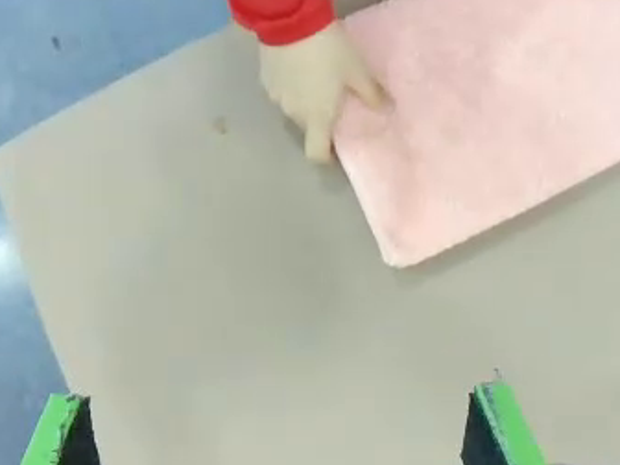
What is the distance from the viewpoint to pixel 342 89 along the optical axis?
0.61 m

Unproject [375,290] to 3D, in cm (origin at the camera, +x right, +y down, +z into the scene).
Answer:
(6.3, 5.6, 64.5)

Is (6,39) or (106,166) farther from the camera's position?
(6,39)

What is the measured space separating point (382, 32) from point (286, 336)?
326mm

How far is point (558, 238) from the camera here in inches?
25.12

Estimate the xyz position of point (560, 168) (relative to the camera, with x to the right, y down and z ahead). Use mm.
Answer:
(252, -63, 642)

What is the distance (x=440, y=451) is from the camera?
615 mm

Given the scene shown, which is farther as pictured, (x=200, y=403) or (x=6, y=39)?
(x=6, y=39)

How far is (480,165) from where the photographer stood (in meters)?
0.65

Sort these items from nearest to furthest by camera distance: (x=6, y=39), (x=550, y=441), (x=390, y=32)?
(x=550, y=441), (x=390, y=32), (x=6, y=39)

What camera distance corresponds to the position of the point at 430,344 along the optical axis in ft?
2.08

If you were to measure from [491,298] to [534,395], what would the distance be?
106 millimetres

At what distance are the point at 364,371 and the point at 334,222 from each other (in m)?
0.15

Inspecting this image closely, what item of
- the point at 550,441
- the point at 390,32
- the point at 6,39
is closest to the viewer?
the point at 550,441

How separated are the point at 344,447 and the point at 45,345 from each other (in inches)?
47.38

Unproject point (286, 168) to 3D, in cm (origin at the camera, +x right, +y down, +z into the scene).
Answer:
(-2.3, -6.4, 67.2)

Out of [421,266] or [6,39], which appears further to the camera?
[6,39]

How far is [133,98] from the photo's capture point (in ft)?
2.30

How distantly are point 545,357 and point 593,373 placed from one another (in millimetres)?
54

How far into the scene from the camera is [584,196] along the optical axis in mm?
642

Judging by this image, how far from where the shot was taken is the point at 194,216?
672 mm

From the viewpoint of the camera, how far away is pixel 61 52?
5.610 ft

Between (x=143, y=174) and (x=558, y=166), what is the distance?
42.7cm
